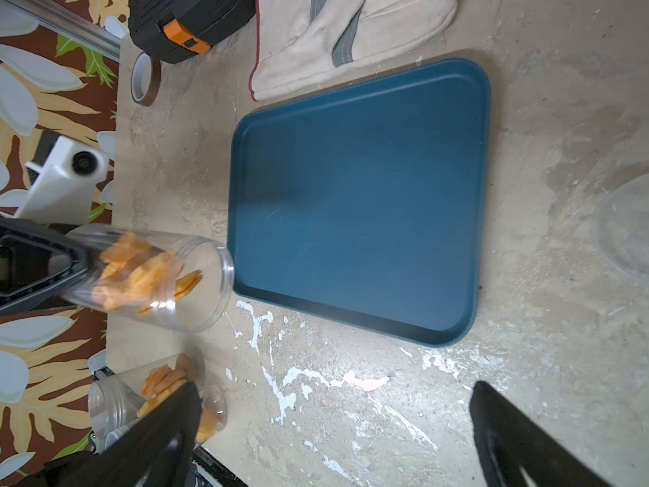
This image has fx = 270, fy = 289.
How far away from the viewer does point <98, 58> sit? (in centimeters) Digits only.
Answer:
65.4
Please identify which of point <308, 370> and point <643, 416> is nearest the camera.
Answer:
point <643, 416>
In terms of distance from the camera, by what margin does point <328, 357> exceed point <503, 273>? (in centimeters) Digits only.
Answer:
9.3
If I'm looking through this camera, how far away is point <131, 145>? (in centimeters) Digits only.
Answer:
59.0
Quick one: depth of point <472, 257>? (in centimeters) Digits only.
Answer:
21.2
